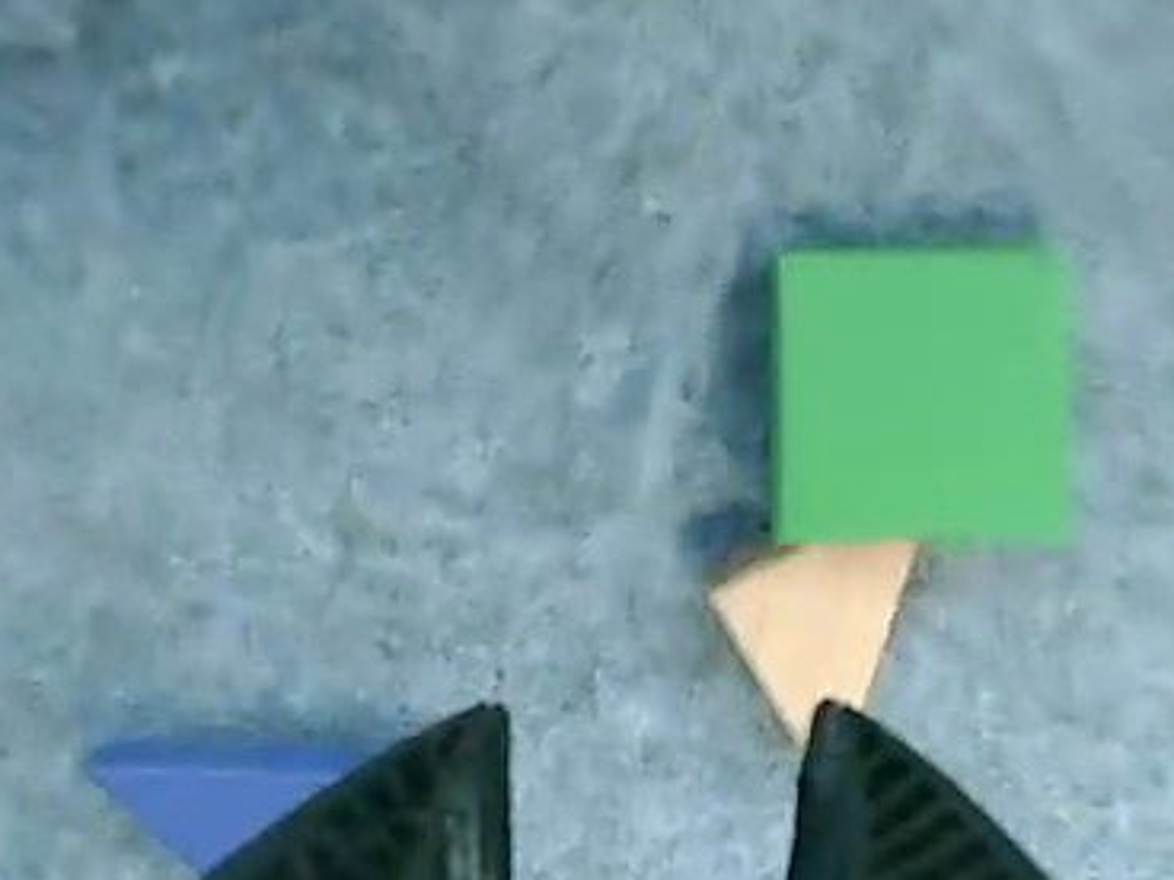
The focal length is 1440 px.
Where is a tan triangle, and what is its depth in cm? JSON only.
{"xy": [815, 620], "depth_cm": 18.2}
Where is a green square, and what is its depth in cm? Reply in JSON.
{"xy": [917, 393], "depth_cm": 17.0}
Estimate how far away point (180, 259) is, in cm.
17.6
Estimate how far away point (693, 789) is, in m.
0.200
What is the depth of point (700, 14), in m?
0.170
